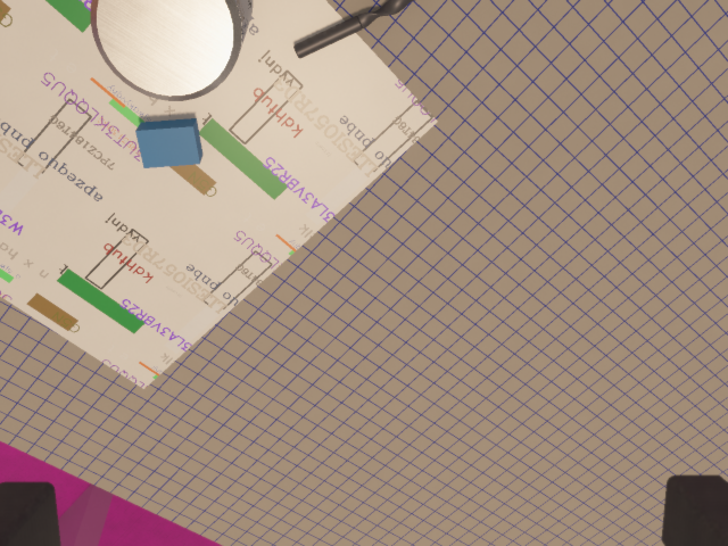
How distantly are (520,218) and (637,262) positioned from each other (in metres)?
0.113

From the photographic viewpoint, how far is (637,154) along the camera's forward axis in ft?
1.689

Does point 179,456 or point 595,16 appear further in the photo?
point 179,456

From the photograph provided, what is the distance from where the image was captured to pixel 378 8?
0.447 metres

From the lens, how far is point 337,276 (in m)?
0.547

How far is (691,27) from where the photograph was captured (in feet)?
1.544

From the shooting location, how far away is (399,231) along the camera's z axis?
20.90 inches

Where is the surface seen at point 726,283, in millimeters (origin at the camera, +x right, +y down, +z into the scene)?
(309, 9, 582)

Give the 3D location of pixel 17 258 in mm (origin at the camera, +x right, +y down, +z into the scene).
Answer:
(-261, -11, 515)

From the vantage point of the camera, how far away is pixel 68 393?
58.2 cm

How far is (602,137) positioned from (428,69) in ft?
0.467

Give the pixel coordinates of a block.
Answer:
[170,142]

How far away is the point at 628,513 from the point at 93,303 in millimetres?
574

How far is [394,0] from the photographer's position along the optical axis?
439mm

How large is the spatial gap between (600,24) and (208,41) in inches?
10.72

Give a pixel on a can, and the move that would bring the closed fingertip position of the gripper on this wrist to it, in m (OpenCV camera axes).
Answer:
(171, 43), offset (-0.096, -0.156, 0.224)

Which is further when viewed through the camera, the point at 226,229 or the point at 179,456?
the point at 179,456

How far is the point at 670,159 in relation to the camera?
1.704 ft

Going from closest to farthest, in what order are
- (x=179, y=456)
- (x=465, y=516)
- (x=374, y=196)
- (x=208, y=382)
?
(x=374, y=196) → (x=208, y=382) → (x=179, y=456) → (x=465, y=516)
